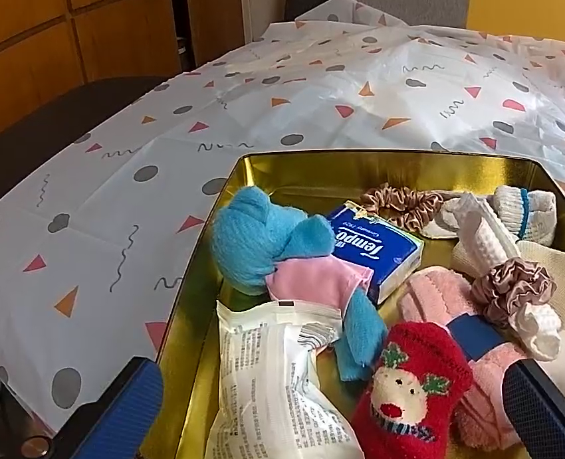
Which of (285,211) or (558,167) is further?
(558,167)

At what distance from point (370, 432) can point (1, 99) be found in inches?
38.10

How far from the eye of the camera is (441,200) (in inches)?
12.57

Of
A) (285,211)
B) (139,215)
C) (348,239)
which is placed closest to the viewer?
(285,211)

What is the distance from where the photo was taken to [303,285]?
24.7cm

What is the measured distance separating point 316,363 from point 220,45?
138.1 cm

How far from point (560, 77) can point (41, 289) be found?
0.957 meters

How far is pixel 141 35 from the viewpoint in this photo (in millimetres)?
1070

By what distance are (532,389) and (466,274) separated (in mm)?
175

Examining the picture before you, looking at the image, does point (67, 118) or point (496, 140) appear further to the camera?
point (67, 118)

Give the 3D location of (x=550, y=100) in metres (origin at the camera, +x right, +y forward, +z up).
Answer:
(0.444, 0.557, 0.224)

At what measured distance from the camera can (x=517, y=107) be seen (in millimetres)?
510

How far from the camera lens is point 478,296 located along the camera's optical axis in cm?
22.2

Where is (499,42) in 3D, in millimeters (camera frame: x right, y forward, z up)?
(495, 788, 448)

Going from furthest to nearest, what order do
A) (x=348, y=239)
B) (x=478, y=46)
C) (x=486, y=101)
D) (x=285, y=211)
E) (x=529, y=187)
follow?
(x=478, y=46)
(x=486, y=101)
(x=529, y=187)
(x=348, y=239)
(x=285, y=211)

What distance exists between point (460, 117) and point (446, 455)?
1.400 feet

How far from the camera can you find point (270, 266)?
0.851ft

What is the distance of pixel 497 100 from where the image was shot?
1.700 feet

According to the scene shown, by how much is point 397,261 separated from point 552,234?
0.129 meters

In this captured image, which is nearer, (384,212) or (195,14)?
(384,212)

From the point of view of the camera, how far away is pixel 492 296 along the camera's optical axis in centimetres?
21.0

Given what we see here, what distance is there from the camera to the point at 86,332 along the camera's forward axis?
11.32 inches

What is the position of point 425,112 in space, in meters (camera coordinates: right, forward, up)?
(0.176, 0.475, 0.148)
